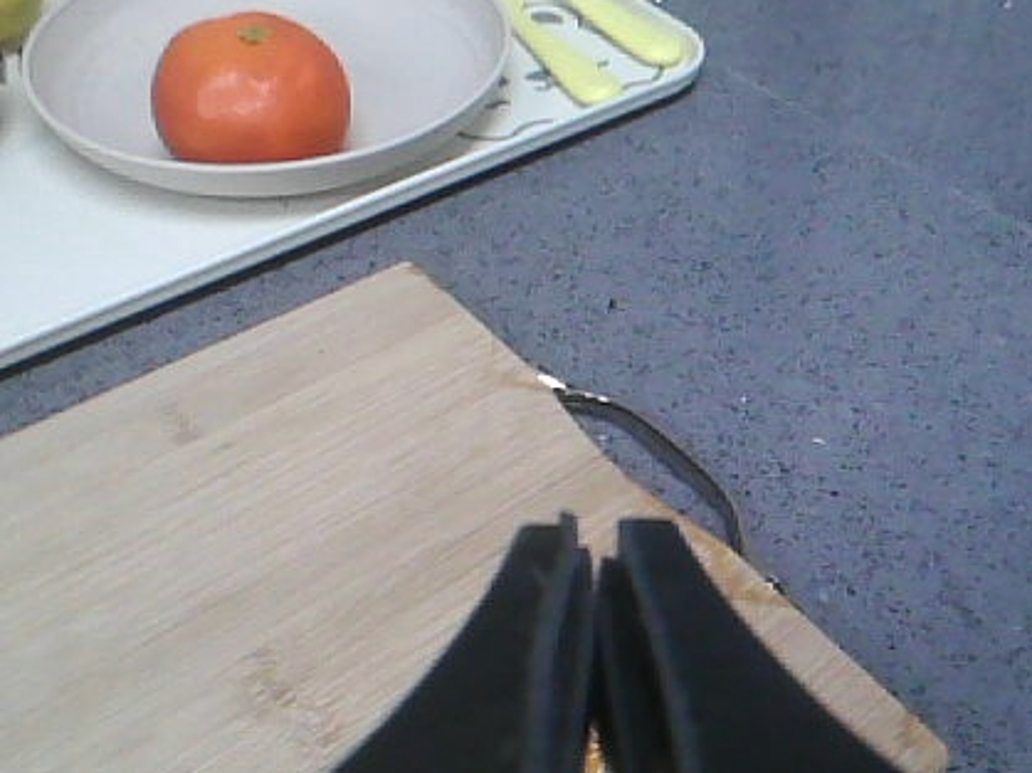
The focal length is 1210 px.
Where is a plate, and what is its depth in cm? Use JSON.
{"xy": [420, 33], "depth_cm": 57.3}
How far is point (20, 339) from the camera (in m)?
0.39
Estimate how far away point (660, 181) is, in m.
0.49
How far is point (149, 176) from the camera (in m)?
0.45
